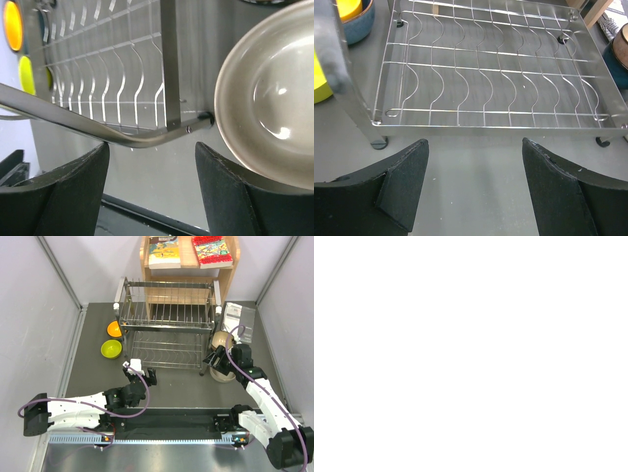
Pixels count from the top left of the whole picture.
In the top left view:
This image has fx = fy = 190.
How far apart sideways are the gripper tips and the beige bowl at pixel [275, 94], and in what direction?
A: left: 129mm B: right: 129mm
B
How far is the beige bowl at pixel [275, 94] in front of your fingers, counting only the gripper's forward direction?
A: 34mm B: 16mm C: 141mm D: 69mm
D
